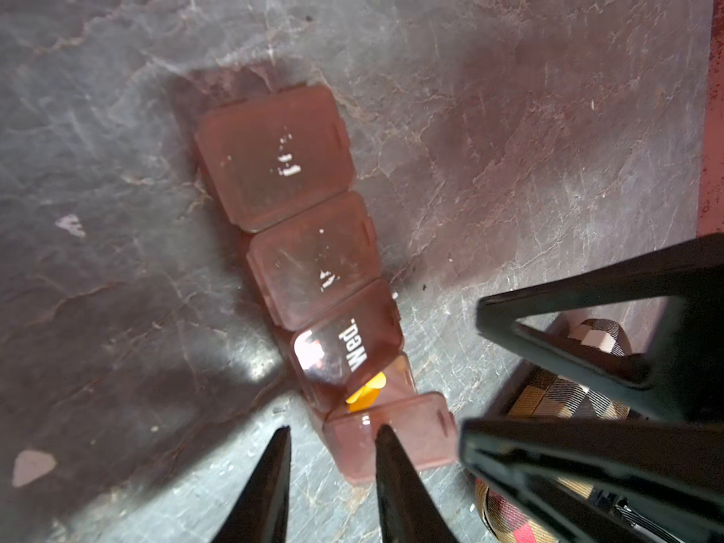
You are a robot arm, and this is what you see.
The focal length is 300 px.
Q: How do point (514, 243) and point (6, 428) compare, which is closer to the camera? Use a full sentence.
A: Of point (514, 243) and point (6, 428), the lower depth value goes to point (6, 428).
Q: How far off is point (210, 432) from whoever took this picture in metres? Use a full sentence.
A: Point (210, 432) has a depth from the camera of 0.097m.
Q: Point (643, 217) — depth in metres? Use a full sentence.
A: Point (643, 217) lies at roughly 0.307m from the camera.
Q: Looking at this photo, what's the depth of point (503, 265) in metres? Use a full sentence.
A: The camera is separated from point (503, 265) by 0.185m.
Q: Depth estimate for point (569, 254), please. Report lengths in metres. Use a full sentence.
A: The distance from the camera to point (569, 254) is 0.231m.
Q: Find the distance between point (72, 437) and the camera. Report lengths in metres. Use a full sentence.
A: In camera coordinates, point (72, 437) has a depth of 0.076m.
Q: Please estimate how far point (569, 254) lies from point (514, 243). Report lengths in metres. Tell me briefly.
A: Straight-line distance, point (569, 254) to point (514, 243): 0.071m.
